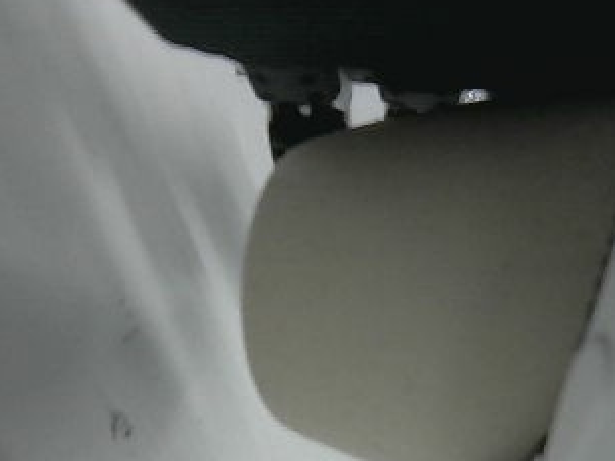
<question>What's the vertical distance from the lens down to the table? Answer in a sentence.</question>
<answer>The camera is 13.1 cm above the table.</answer>
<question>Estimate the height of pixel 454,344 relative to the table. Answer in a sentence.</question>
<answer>Relative to the table, the height of pixel 454,344 is 10.2 cm.</answer>
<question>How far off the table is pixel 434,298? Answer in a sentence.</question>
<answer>Measured up from the table, pixel 434,298 is at 10.1 cm.</answer>
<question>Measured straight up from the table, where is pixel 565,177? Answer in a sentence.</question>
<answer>Relative to the table, the height of pixel 565,177 is 11.8 cm.</answer>
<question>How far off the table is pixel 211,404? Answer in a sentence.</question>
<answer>Measured up from the table, pixel 211,404 is at 0.0 cm.</answer>
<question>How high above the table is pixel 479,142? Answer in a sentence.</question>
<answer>Pixel 479,142 is 10.8 cm above the table.</answer>
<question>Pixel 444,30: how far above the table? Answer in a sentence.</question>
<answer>Relative to the table, the height of pixel 444,30 is 11.0 cm.</answer>
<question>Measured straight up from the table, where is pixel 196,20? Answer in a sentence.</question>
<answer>Relative to the table, the height of pixel 196,20 is 8.5 cm.</answer>
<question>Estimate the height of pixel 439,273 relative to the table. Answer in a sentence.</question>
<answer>Relative to the table, the height of pixel 439,273 is 10.2 cm.</answer>
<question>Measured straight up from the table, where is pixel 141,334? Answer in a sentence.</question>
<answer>Relative to the table, the height of pixel 141,334 is 0.0 cm.</answer>
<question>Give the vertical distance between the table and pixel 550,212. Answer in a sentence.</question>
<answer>Pixel 550,212 is 11.6 cm above the table.</answer>
